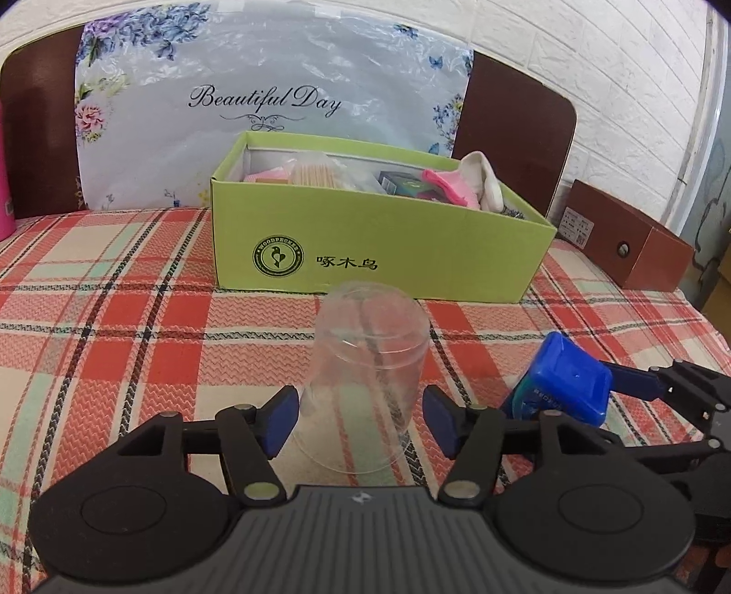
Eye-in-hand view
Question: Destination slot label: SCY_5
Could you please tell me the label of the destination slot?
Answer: The destination slot label is SCY_5.

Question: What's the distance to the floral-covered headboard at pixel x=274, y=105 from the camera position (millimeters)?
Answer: around 321 millimetres

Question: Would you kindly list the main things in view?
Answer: Green box, clear cup, brown box, plaid tablecloth, floral sheet, black grippers

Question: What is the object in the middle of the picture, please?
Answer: A clear, upside-down plastic cup

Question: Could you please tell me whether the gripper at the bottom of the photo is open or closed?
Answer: Open

